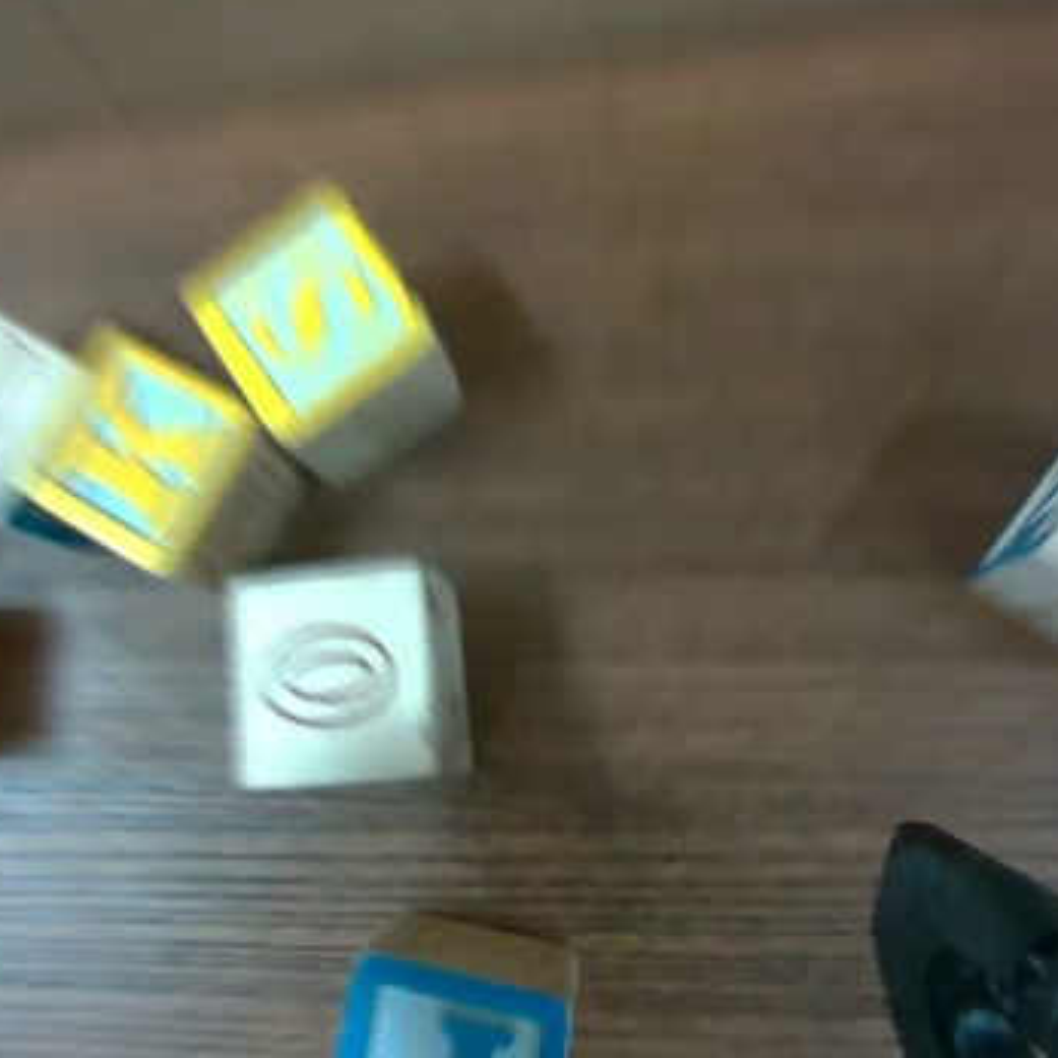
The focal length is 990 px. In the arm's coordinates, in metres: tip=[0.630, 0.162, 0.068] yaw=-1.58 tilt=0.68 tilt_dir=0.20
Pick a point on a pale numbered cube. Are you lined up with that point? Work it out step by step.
Pale numbered cube: pixel (346, 663)
Going straight down, the gripper lands at: (482, 817)
Error right in the picture ~ -0.017 m
Error up in the picture ~ 0.024 m
Picture right, in the arm's axes = (cos(yaw), sin(yaw)) = (cos(-1.58), sin(-1.58)) = (-0.009, -1.000)
Picture up, in the arm's axes = (-sin(yaw), cos(yaw)) = (1.000, -0.009)
Move = error right * picture right + error up * picture up = -0.017 * (-0.009, -1.000) + 0.024 * (1.000, -0.009) = (0.024, 0.017) m
New position = tip + move = (0.630, 0.162) + (0.024, 0.017) = (0.654, 0.179) m
Distance to move = sqrt(0.024**2 + 0.017**2) = 0.029 m
Lined up (within 0.02 m)? 0.029 >= 0.02, so no
